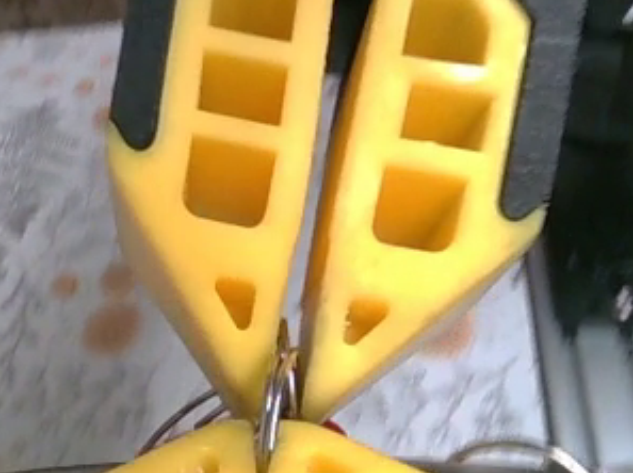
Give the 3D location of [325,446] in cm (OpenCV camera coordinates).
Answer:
(0.1, 2.1, 8.5)

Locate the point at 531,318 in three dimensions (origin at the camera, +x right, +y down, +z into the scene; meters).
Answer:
(0.123, 0.046, 0.497)

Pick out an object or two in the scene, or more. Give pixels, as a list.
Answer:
- keyring (284, 393)

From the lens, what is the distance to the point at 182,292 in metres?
0.101

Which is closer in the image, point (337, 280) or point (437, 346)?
point (337, 280)

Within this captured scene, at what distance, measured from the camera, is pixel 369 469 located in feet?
0.263

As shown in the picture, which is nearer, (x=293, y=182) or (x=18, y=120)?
(x=293, y=182)

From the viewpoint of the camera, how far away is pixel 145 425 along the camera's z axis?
0.480m

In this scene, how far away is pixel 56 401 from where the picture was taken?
0.498 m

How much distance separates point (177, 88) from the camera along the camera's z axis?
0.333ft

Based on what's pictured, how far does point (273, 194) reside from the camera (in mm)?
102

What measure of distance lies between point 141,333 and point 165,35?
0.439m

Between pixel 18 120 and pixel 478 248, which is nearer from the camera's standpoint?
pixel 478 248

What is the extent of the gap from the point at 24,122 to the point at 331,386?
0.644 meters

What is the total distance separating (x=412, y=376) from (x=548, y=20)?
389 mm

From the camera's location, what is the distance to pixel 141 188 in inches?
3.96

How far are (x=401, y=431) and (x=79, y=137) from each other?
0.361 m

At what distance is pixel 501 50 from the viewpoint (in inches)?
4.17
